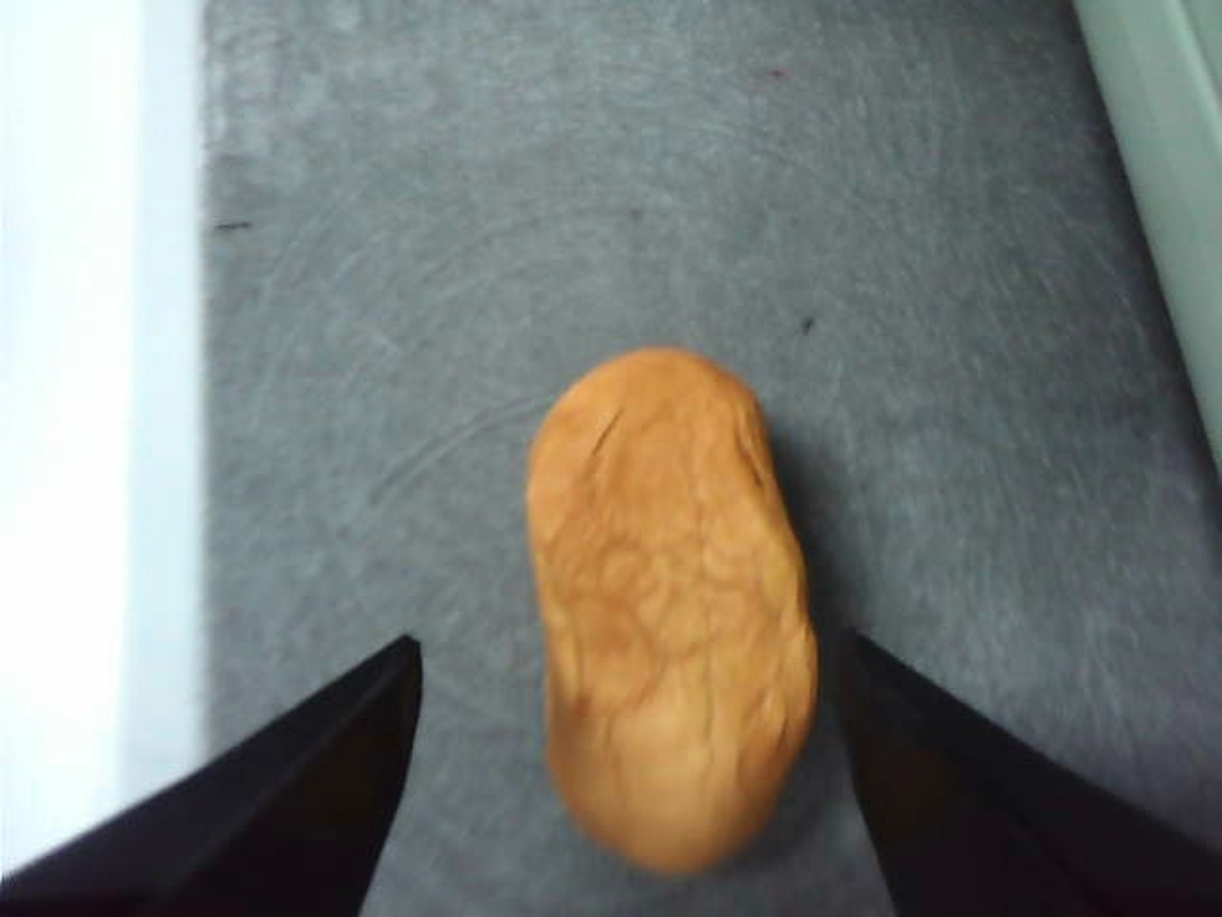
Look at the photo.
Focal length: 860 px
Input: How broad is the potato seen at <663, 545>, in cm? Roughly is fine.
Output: Just about 4 cm.
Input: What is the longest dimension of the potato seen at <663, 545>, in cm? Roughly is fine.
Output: 9 cm or so.
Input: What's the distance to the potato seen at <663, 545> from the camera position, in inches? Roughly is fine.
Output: Approximately 6 in.
